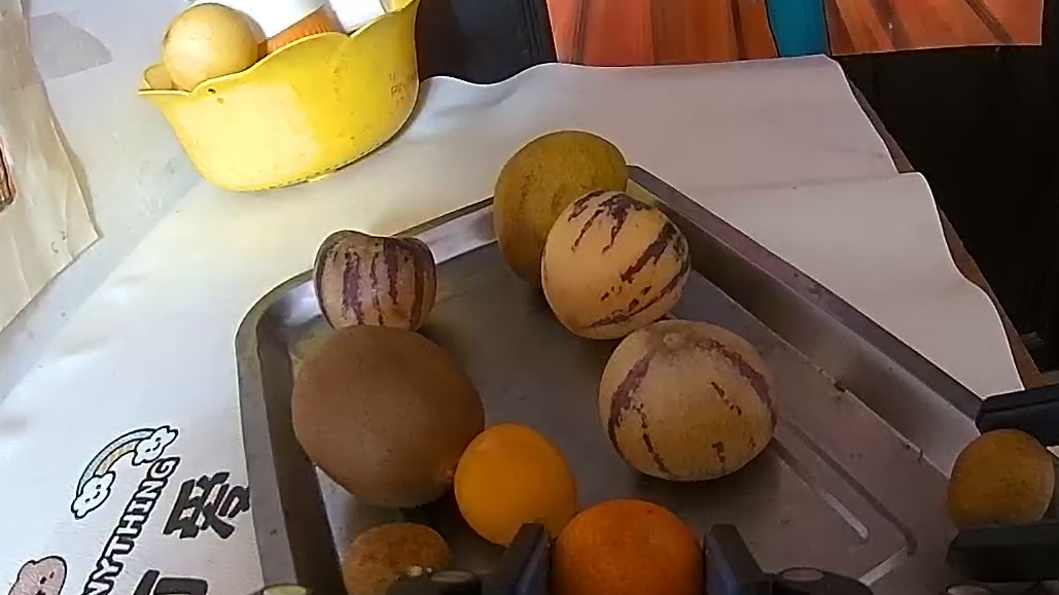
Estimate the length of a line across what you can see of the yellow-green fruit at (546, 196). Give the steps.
Actual span ≈ 6.3 cm
Edges: (500, 249), (599, 136)
Apparent span = √((599 − 500)² + (249 − 136)²) = 150 px
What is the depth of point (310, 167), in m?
0.441
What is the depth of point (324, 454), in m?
0.208
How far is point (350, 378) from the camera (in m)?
0.212
